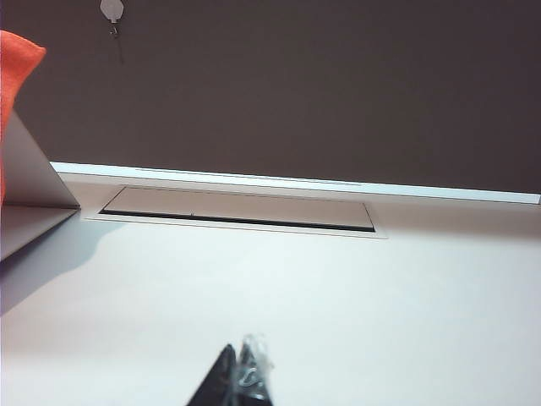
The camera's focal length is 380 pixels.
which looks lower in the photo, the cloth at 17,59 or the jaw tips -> In the photo, the jaw tips appear lower than the cloth at 17,59.
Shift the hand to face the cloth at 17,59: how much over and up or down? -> To line the gripper up with the cloth at 17,59, it should move 21.6 centimeters left and 1.4 centimeters up.
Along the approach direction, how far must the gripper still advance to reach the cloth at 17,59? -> Only counting the approach direction, the cloth at 17,59 is forward of the fingertip plane by 27.5 centimeters.
